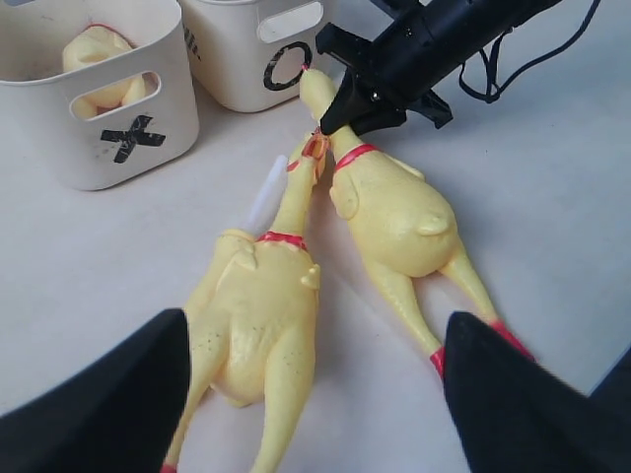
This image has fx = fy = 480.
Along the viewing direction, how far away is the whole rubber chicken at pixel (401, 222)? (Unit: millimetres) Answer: 391
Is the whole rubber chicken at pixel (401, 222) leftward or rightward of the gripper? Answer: right
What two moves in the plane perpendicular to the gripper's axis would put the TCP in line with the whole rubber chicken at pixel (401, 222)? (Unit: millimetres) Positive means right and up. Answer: 69, -71
